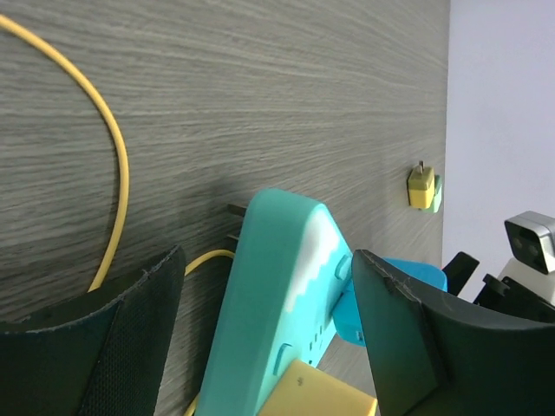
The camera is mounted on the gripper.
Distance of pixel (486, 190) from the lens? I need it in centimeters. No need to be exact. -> 68 centimeters
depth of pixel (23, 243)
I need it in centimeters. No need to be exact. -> 10 centimeters
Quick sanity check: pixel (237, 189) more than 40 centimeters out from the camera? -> nope
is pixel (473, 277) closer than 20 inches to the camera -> nope
